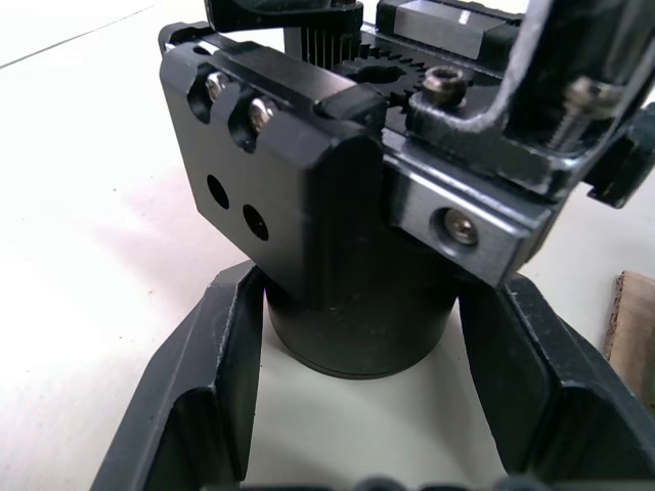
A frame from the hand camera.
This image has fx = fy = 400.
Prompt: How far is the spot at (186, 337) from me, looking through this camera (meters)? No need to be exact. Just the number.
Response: 0.06

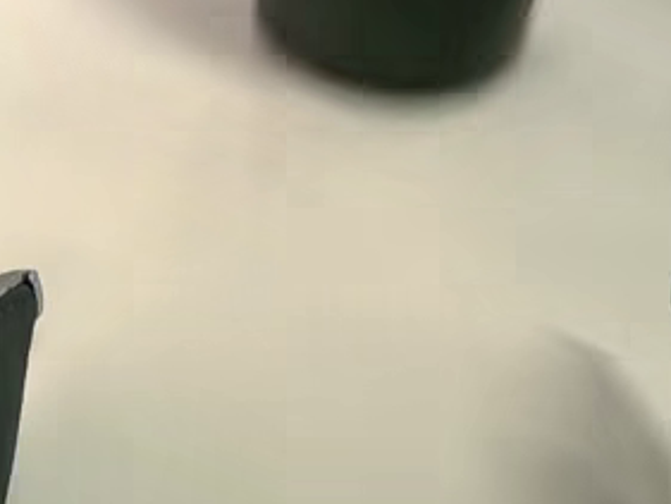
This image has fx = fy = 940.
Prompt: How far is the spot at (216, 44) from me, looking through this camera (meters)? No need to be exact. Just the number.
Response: 0.16

